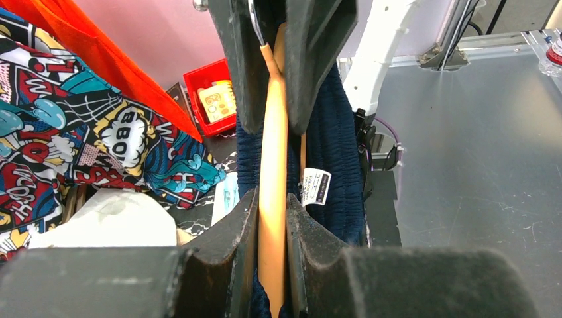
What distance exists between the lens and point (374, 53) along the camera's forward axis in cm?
43.3

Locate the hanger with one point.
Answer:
(273, 165)

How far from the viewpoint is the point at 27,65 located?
0.355 meters

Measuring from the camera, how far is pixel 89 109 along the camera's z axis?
0.412m

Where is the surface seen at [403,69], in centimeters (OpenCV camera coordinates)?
(32.0, -23.2, 71.5)

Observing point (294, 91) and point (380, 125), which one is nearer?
point (294, 91)

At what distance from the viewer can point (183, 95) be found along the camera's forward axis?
0.759 meters

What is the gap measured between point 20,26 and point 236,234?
424 millimetres

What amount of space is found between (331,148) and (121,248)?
180 mm

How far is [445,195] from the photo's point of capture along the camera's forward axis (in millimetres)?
534

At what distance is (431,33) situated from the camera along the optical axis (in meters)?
0.690

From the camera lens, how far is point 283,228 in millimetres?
110

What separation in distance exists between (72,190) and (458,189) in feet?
2.597

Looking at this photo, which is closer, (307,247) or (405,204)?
(307,247)

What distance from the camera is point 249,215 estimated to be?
104 millimetres

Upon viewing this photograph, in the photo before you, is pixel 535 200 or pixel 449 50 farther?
pixel 449 50

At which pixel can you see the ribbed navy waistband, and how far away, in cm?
(338, 152), 20.5 cm

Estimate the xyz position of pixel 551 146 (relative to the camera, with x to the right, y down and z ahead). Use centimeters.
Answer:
(53.7, -2.9, 55.1)

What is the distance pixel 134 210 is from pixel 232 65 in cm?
56.1
